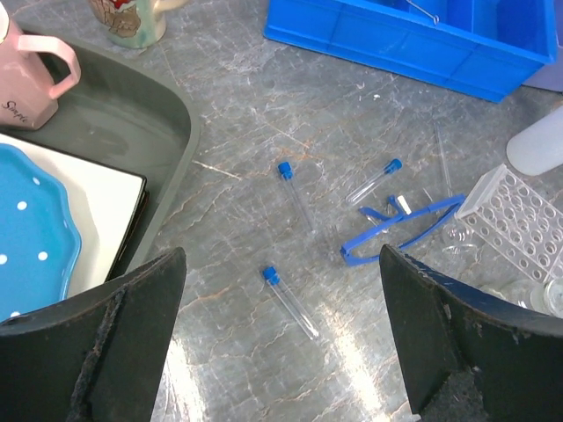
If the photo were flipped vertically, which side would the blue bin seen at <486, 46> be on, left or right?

Right.

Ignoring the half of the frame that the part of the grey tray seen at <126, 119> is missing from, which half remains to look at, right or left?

Left.

